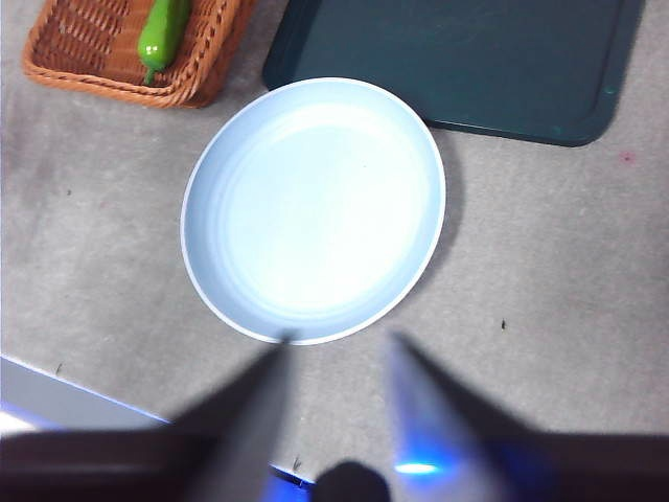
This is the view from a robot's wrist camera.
### Locate the dark tray with one point.
(460, 63)

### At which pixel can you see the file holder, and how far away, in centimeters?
not found

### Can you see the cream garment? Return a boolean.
false

### Locate a blue plate with one point.
(315, 209)

